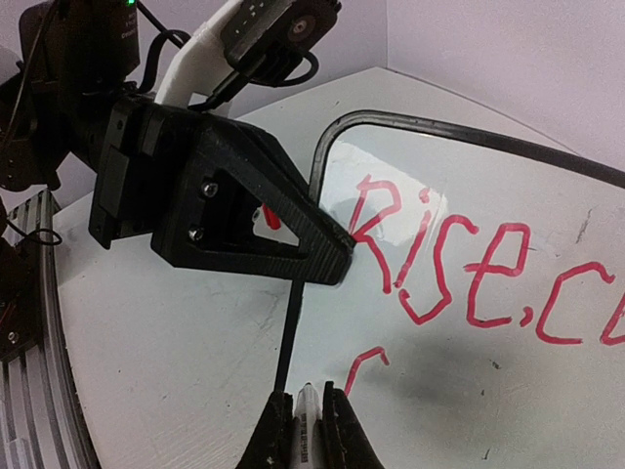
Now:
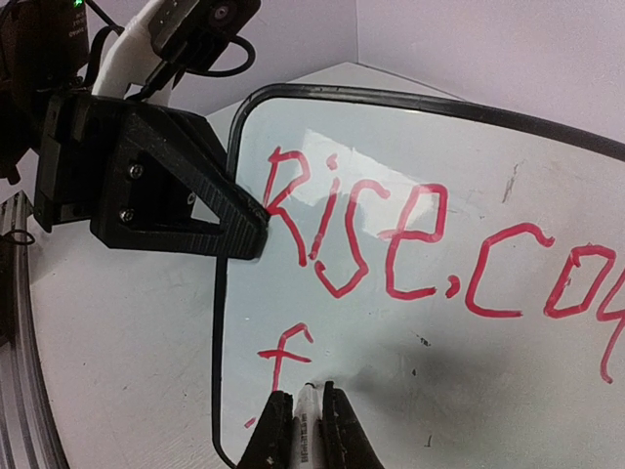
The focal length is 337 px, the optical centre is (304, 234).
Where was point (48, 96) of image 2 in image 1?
[97, 98]
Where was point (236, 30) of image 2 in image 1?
[310, 46]
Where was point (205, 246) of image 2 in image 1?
[285, 270]
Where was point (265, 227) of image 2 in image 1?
[350, 253]
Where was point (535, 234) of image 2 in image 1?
[600, 272]
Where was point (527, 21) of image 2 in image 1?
[560, 35]
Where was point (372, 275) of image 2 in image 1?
[455, 304]
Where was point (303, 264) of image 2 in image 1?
[387, 291]
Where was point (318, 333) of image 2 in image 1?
[395, 356]
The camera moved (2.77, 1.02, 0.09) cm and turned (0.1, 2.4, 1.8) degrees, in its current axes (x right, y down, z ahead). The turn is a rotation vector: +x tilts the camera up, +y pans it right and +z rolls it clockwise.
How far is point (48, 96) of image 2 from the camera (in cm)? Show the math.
Match in image 1: (97, 98)
Lens distortion: too large to triangulate
Depth by eye ≈ 14.7 cm
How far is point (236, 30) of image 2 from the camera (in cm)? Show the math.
Match in image 1: (310, 46)
Lens distortion: too large to triangulate
Depth by eye ≈ 14.2 cm
